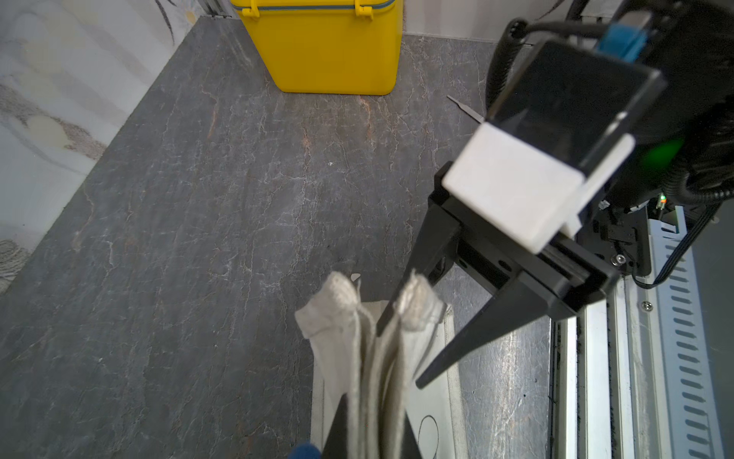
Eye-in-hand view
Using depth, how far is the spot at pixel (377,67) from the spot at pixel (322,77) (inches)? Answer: 3.2 in
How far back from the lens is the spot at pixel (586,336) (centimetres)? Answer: 27.0 cm
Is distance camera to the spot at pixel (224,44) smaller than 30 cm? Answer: Nope
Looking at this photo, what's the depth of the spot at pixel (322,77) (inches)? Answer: 14.5 in
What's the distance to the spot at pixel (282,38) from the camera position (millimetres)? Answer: 323 mm
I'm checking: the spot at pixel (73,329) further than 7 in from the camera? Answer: Yep
